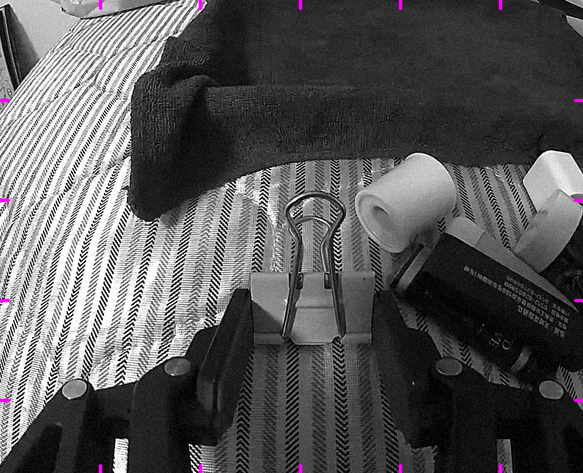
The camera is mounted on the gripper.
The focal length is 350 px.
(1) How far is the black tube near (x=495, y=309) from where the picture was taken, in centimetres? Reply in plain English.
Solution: The camera is 10.3 cm from the black tube near (x=495, y=309).
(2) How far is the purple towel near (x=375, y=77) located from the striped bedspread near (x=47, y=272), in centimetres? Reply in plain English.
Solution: Looks like 20.8 cm.
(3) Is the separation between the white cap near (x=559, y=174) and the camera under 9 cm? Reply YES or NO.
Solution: NO
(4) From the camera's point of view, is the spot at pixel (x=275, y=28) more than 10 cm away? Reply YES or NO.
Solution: YES
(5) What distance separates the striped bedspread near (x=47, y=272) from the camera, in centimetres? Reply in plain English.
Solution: Maybe 13.4 cm.
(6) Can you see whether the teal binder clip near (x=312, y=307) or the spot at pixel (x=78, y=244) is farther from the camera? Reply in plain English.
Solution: I'd go with the spot at pixel (x=78, y=244).
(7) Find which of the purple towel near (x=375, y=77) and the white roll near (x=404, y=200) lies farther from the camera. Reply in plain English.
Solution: The purple towel is further away.
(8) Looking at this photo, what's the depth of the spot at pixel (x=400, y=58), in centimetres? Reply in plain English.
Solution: About 20.7 cm from the camera.
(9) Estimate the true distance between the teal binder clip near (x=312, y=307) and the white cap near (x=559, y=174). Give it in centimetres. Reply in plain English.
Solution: Around 12.9 cm.
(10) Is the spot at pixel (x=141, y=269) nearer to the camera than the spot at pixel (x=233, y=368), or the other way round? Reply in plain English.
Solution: The spot at pixel (x=233, y=368) sits closer.
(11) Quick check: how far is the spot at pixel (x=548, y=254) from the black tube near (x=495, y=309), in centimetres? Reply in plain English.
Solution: Just about 3.5 cm.
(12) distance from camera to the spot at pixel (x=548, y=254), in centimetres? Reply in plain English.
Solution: The spot at pixel (x=548, y=254) sits about 11.0 cm away.
